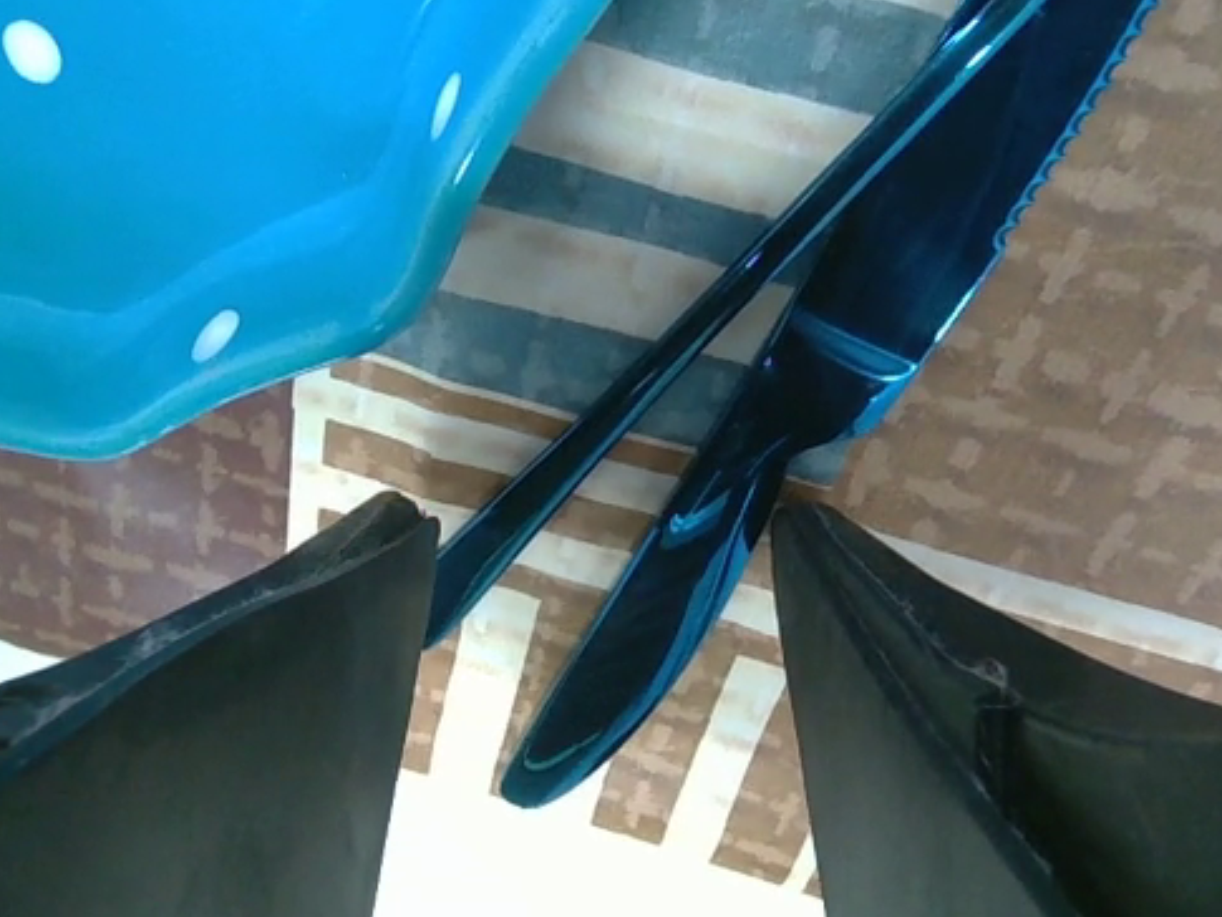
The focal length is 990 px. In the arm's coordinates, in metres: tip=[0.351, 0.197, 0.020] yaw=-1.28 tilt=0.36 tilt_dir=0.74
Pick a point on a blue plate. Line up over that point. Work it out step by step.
Blue plate: pixel (182, 69)
Spot straight below the gripper: (604, 497)
Error right in the image: about -0.051 m
Error up in the image: about 0.064 m
Image right, in the arm's axes = (cos(yaw), sin(yaw)) = (cos(-1.28), sin(-1.28)) = (0.287, -0.958)
Image up, in the arm's axes = (-sin(yaw), cos(yaw)) = (0.958, 0.287)
Move = error right * image right + error up * image up = -0.051 * (0.287, -0.958) + 0.064 * (0.958, 0.287) = (0.047, 0.067) m
Target = tip + move = (0.351, 0.197) + (0.047, 0.067) = (0.398, 0.264) m
Length of the move = sqrt(0.047^2 + 0.067^2) = 0.082 m
Lined up to begin with (within 0.02 m)? 0.082 >= 0.02, so no
